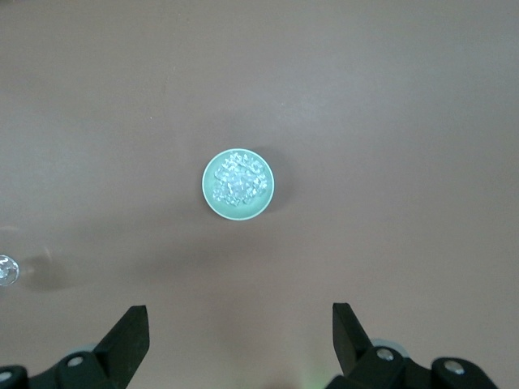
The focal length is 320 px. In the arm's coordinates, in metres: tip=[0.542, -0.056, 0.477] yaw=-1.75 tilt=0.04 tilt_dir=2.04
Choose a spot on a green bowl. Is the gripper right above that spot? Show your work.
Green bowl: at (246, 211)
Where the gripper would land: (261, 193)
Offset right in the picture: about -0.031 m
Offset up in the picture: about -0.033 m
Picture right, in the arm's axes = (cos(yaw), sin(yaw)) = (cos(-1.75), sin(-1.75)) = (-0.178, -0.984)
Picture up, in the arm's axes = (-sin(yaw), cos(yaw)) = (0.984, -0.178)
Move = offset right * picture right + offset up * picture up = -0.031 * (-0.178, -0.984) + (-0.033) * (0.984, -0.178) = (-0.027, 0.036) m
New position = tip + move = (0.542, -0.056) + (-0.027, 0.036) = (0.515, -0.020) m
Length of the move = sqrt((-0.027)^2 + 0.036^2) = 0.045 m
Lined up (within 0.02 m)? 0.045 >= 0.02, so no
